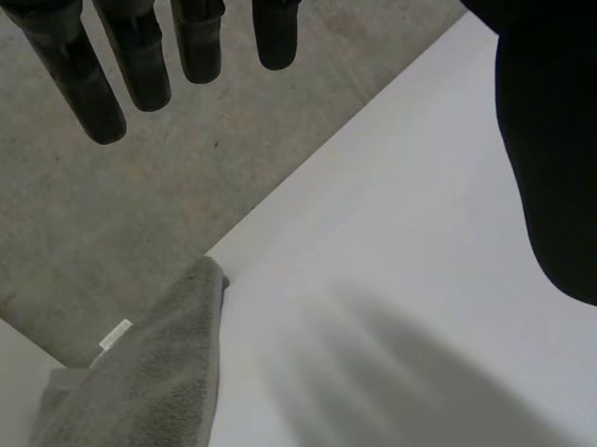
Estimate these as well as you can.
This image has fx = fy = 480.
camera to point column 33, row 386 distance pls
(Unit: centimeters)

Approx. 53.7 cm.

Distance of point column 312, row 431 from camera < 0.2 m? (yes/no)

No.

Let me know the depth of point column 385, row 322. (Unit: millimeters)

Approx. 290 mm.

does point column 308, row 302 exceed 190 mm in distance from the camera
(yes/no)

Yes.

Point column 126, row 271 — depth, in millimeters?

Approx. 644 mm.

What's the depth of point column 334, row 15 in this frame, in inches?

Approx. 26.0 in.

